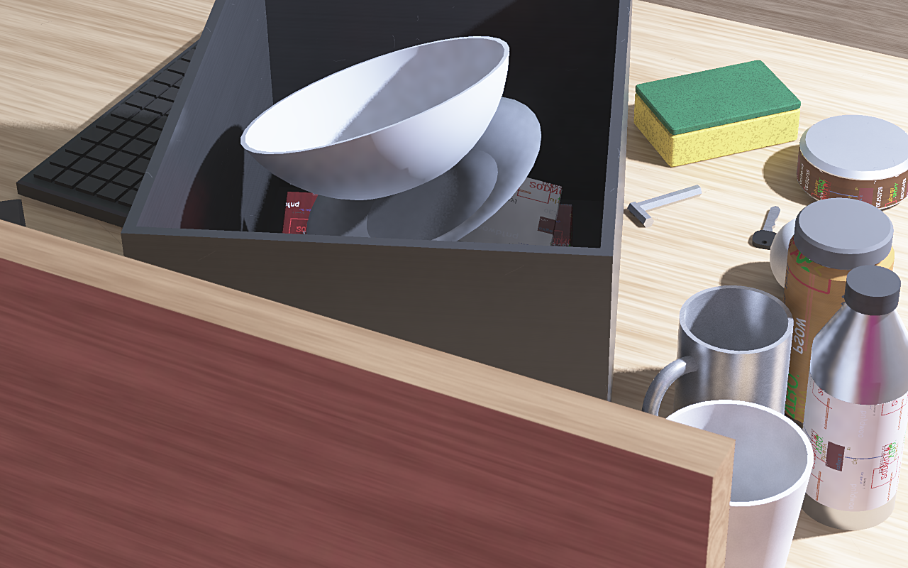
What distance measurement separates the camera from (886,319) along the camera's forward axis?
1144 millimetres

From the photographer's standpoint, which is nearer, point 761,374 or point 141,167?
point 761,374

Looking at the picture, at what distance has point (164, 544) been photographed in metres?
0.797

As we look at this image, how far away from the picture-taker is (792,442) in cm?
111.9

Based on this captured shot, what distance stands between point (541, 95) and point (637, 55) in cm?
24.5

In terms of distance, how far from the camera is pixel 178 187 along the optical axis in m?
1.187

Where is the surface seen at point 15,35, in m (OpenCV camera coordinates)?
(-0.364, -0.206, 1.709)

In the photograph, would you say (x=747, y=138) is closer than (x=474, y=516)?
No

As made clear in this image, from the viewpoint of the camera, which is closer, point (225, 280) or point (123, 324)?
point (123, 324)

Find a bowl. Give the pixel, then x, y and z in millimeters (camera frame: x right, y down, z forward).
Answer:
[379, 106], at (-47, -113, 1310)

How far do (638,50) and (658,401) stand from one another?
0.528m

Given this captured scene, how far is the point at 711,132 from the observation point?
60.02 inches

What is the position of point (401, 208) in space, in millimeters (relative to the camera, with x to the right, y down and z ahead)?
(-32, -46, 1257)

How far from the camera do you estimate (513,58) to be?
143.0 cm

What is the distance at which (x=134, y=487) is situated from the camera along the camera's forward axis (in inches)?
30.94

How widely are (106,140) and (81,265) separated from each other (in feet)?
2.680

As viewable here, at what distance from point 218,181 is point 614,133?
0.277 metres

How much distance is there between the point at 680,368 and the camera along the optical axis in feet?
3.981

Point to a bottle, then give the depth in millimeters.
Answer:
(857, 405), 1159 millimeters
